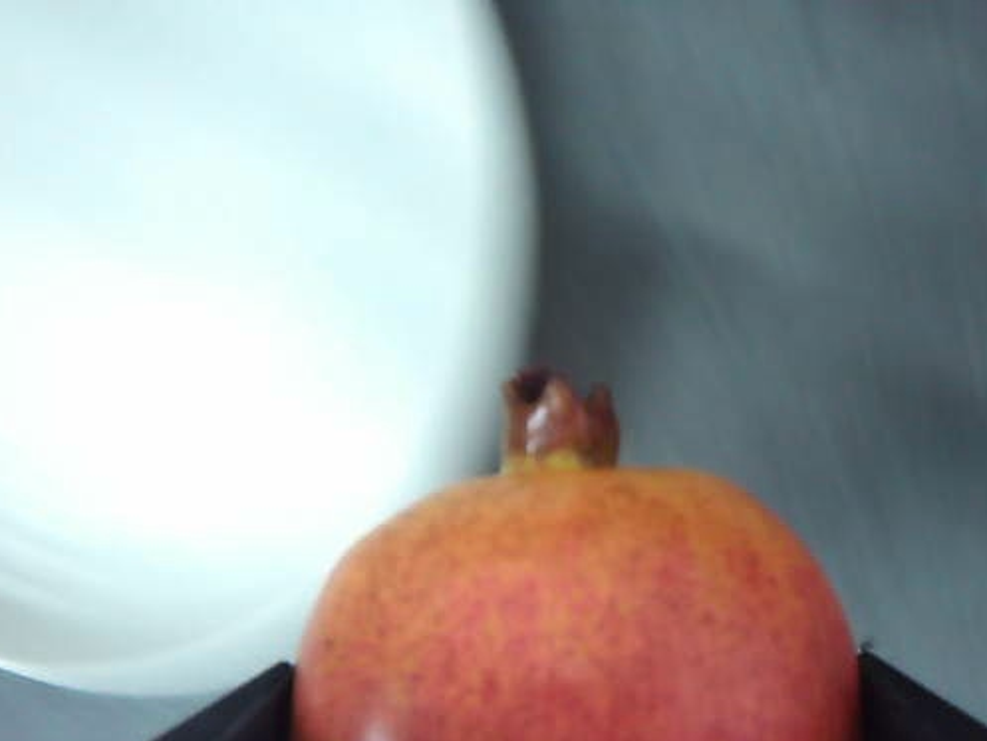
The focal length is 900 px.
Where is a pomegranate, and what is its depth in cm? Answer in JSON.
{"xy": [576, 724], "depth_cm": 8.9}
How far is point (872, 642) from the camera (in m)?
0.195
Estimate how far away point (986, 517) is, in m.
0.187
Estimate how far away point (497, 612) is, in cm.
9.3
